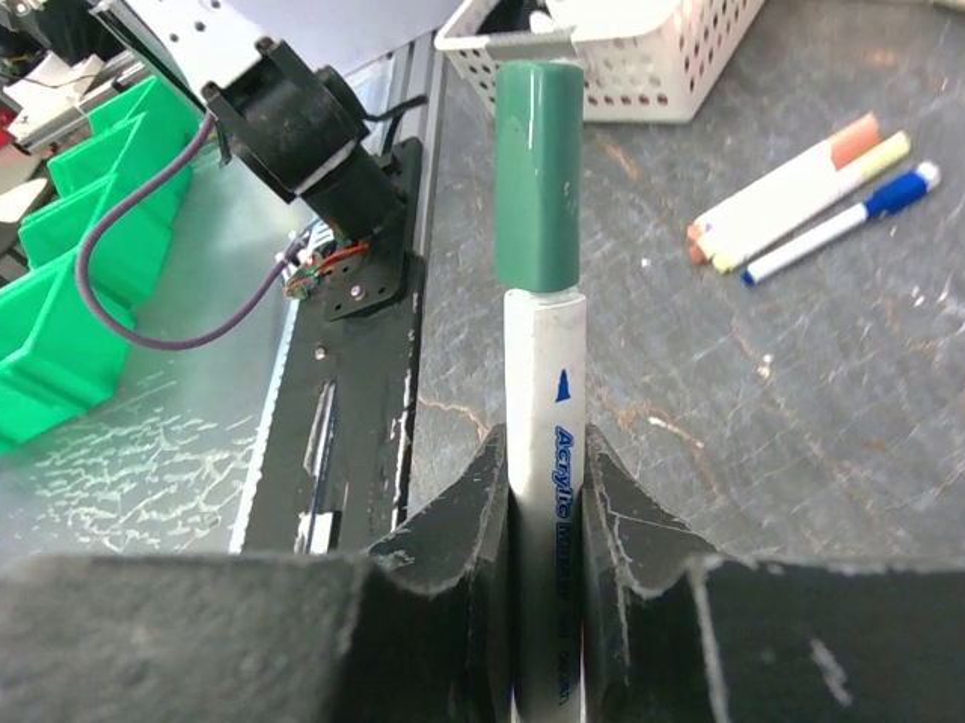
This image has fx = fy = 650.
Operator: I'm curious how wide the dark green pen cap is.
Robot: About 1.2 cm.
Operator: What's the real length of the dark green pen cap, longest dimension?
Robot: It's 3.1 cm long.
